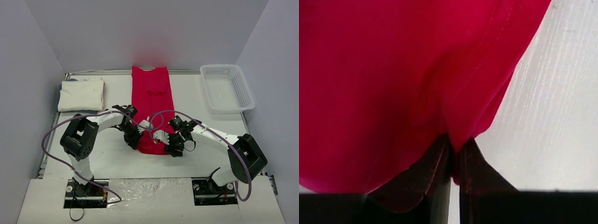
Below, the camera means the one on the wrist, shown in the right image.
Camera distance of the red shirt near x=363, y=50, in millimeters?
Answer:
It's 127 millimeters away.
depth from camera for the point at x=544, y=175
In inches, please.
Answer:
I'd say 8.2 inches.
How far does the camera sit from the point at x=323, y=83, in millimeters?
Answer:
The depth is 127 millimeters.
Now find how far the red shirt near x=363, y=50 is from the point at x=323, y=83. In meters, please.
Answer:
I get 0.022 meters.
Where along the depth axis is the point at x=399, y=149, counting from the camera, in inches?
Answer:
Approximately 5.9 inches.
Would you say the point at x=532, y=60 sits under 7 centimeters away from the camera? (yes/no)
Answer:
no
